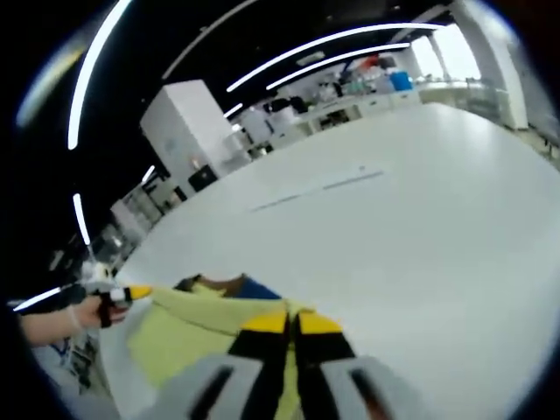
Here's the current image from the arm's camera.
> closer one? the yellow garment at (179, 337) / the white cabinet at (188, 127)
The yellow garment is nearer.
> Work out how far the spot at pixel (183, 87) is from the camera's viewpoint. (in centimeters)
I'd say 203.3 cm.
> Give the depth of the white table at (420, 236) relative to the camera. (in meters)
It's about 0.151 m away.
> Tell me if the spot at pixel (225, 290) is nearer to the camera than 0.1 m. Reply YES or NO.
NO
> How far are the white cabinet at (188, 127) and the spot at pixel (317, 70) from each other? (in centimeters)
Just about 503.6 cm.
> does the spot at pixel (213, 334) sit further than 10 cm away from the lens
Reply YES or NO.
YES
